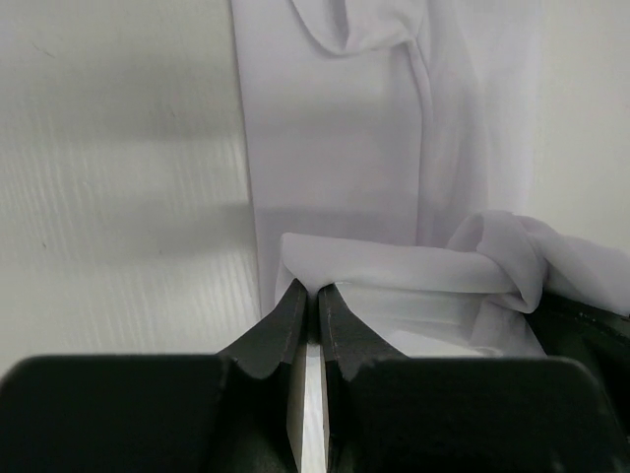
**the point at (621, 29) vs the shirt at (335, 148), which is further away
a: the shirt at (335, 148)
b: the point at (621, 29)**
b

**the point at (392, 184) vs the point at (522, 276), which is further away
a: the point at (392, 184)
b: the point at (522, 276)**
a

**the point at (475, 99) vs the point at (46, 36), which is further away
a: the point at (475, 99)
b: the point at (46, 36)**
a

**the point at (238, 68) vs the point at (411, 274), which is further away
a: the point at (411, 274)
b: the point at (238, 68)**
b

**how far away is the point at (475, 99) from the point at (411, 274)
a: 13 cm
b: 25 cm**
a

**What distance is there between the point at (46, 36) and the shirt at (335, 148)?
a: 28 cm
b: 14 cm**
b

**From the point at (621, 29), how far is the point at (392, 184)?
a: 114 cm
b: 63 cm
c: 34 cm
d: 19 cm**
d

